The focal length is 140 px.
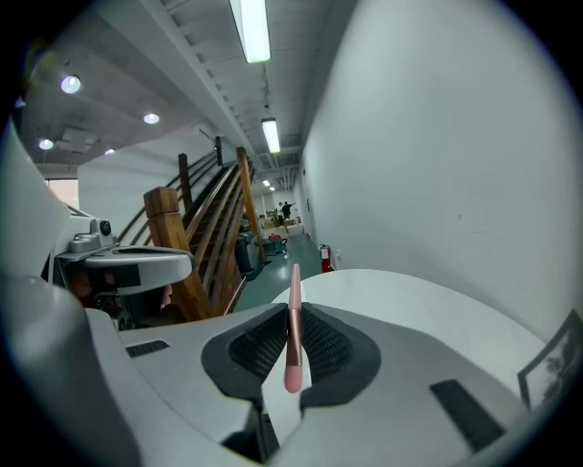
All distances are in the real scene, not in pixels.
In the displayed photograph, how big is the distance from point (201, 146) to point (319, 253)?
4434 mm

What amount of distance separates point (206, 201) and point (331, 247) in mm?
1683

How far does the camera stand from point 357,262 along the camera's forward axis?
3.736 ft

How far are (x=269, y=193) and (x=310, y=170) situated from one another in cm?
259.8

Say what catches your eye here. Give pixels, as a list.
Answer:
- pen (294, 328)

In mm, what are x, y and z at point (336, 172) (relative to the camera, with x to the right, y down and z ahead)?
(401, -632, 1266)

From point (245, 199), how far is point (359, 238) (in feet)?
7.59

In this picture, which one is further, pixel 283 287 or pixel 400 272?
pixel 283 287

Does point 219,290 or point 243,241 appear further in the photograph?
point 243,241

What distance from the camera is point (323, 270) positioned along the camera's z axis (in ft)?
6.45

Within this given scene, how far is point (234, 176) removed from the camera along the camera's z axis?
209.1 centimetres

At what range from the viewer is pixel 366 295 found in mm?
391

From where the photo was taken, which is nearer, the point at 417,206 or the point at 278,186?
the point at 417,206

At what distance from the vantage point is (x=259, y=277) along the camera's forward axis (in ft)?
7.47

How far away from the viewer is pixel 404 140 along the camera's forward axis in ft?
1.37

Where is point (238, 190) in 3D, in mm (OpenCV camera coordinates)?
(-969, -778, 2144)

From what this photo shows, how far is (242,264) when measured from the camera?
2093mm

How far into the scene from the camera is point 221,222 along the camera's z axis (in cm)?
165.9
